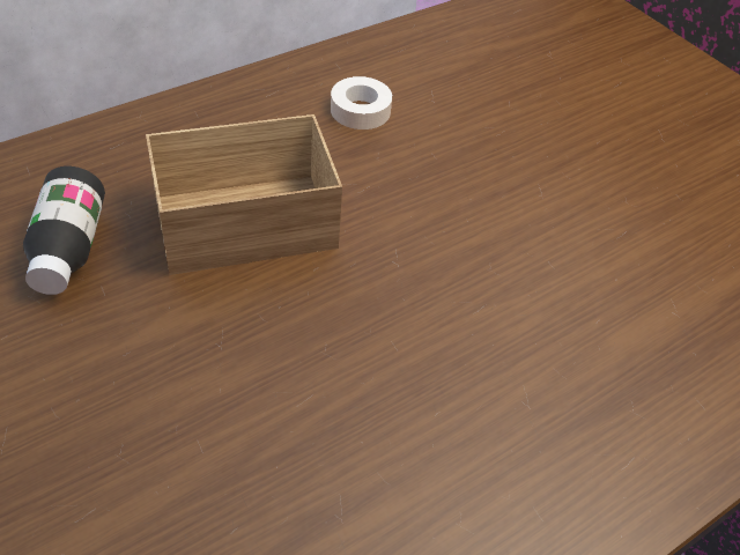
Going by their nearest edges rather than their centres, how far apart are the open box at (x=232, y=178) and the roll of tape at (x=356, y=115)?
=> Approximately 3.2 inches
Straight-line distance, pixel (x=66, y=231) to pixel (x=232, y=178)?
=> Approximately 6.2 inches
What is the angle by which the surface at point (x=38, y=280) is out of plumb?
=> Approximately 0°
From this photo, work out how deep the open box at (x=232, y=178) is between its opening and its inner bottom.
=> Approximately 2.6 inches
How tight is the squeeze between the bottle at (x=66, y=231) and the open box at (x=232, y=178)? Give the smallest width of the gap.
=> Approximately 1.6 inches
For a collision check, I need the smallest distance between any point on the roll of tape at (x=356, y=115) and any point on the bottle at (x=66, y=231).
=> Approximately 9.3 inches
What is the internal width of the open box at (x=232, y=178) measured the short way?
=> Approximately 3.5 inches
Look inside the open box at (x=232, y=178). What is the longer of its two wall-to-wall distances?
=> Approximately 5.3 inches
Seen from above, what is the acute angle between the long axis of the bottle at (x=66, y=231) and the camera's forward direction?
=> Approximately 6°
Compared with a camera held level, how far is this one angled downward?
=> Approximately 48°
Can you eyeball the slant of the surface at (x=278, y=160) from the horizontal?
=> Approximately 90°
